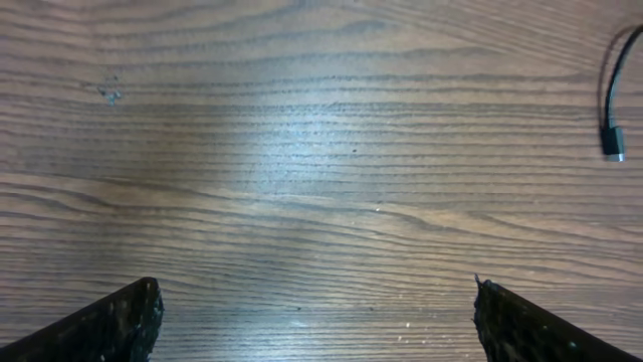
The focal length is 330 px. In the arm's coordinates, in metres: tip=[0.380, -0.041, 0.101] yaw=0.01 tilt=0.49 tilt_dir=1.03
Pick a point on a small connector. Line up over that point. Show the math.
Small connector: at (613, 141)
Where the gripper would land: (273, 227)
Error right in the picture ≈ 0.275 m
Error up in the picture ≈ 0.060 m
Picture right, in the arm's axes = (cos(yaw), sin(yaw)) = (cos(0.01), sin(0.01)) = (1.000, 0.010)
Picture up, in the arm's axes = (-sin(yaw), cos(yaw)) = (-0.010, 1.000)
Move = error right × picture right + error up × picture up = 0.275 × (1.000, 0.010) + 0.060 × (-0.010, 1.000) = (0.274, 0.063) m
Target = tip + move = (0.380, -0.041) + (0.274, 0.063) = (0.654, 0.022) m
Distance to move = √(0.274² + 0.063²) = 0.281 m
Lined up already (within 0.02 m)? 0.281 ≥ 0.02, so no
